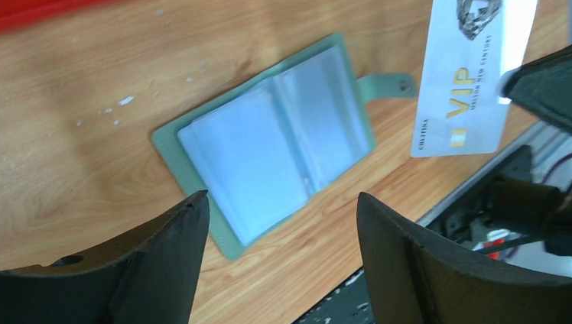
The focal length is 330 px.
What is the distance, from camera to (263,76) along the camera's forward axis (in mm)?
226

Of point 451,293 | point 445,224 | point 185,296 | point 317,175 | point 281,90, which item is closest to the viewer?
point 451,293

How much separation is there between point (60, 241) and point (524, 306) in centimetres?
20.6

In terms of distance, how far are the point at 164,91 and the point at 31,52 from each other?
6.4cm

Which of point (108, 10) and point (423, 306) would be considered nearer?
point (423, 306)

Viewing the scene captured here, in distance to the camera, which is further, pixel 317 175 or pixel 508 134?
pixel 508 134

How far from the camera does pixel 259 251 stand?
248 millimetres

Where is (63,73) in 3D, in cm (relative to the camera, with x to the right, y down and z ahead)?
(-11.5, -4.5, 16.7)

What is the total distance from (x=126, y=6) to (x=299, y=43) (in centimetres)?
11.4

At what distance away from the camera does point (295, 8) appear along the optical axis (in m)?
0.232

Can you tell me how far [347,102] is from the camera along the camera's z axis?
0.261m

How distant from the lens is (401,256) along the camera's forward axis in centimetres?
9.4

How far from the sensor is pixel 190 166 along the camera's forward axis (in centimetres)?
20.8

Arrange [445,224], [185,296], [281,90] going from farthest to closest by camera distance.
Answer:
[445,224] > [281,90] > [185,296]

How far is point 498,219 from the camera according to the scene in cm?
38.6

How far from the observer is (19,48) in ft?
0.515

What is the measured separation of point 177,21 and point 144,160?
8.4cm

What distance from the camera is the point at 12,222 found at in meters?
0.166

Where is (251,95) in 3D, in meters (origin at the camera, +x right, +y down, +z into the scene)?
(-0.023, -0.044, 0.217)

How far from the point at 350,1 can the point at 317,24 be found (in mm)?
38

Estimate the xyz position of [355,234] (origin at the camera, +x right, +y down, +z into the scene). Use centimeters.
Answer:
(6.3, 6.6, 30.0)

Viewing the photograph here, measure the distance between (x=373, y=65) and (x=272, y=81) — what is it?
104 mm

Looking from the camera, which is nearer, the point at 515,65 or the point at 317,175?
the point at 515,65
